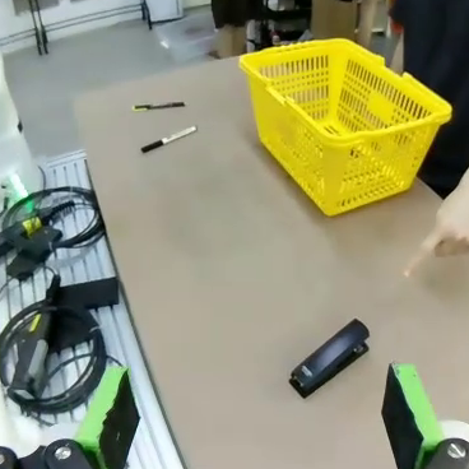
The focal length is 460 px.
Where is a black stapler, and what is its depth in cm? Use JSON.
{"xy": [346, 347], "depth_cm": 56.2}
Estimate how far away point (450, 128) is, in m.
0.923
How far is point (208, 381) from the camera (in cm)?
58.4
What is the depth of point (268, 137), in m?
0.906
